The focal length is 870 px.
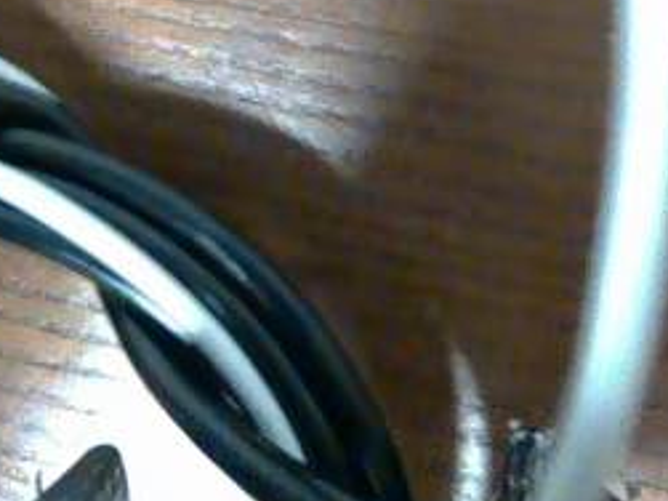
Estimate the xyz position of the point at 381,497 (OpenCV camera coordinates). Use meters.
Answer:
(0.005, 0.027, 0.095)

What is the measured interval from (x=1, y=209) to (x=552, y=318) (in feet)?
0.205

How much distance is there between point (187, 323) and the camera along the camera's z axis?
89 millimetres

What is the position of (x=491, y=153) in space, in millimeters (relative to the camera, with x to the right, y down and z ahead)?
(17, -11, 97)

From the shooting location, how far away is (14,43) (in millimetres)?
103

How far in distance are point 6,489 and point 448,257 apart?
0.230ft

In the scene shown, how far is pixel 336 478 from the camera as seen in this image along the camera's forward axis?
0.093 meters

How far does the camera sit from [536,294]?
0.100 metres

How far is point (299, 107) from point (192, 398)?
3.5 cm

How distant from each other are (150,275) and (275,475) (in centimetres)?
2.4

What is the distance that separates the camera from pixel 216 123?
0.333 feet

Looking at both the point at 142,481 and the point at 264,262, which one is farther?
the point at 142,481

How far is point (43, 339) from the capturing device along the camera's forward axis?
0.370 ft

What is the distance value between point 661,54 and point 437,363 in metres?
0.042

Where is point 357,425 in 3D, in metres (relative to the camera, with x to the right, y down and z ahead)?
(0.002, 0.019, 0.094)

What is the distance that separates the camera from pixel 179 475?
114mm

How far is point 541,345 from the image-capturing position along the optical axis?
10.1 centimetres

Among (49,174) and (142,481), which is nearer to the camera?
(49,174)

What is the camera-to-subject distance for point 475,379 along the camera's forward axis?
4.09 inches

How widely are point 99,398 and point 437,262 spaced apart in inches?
1.90

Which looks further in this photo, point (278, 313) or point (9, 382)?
point (9, 382)
